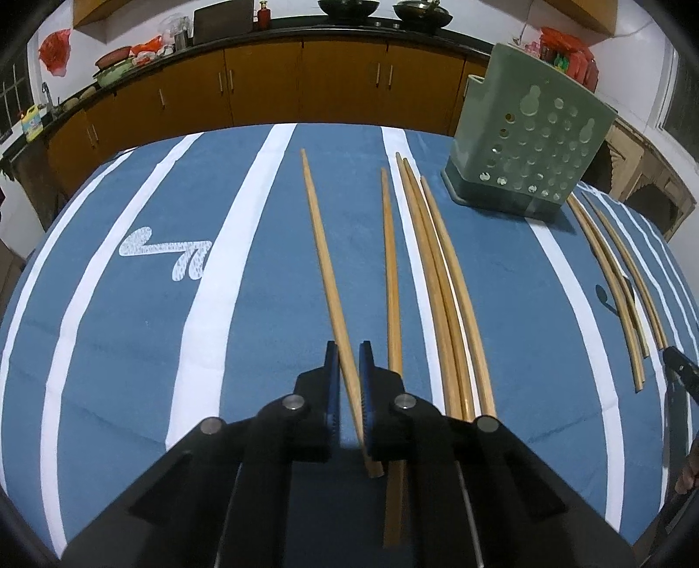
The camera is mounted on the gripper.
Q: how far away is the surface at (506, 146) from the camera in this shot
Round it.
A: approximately 16cm
Q: Pick the nearer of the surface at (462, 215) and the surface at (347, 481).
A: the surface at (347, 481)
Q: Find the distance between the surface at (237, 154) and the surface at (267, 218). Round it.
A: approximately 12cm
Q: Is the distance from the camera to the surface at (267, 218) smaller than the distance from the camera to the surface at (237, 154)? Reply YES or NO.
A: YES
Q: Tell me how far into the scene the surface at (348, 177) sits, measured from the camera. Round it.
A: approximately 22cm
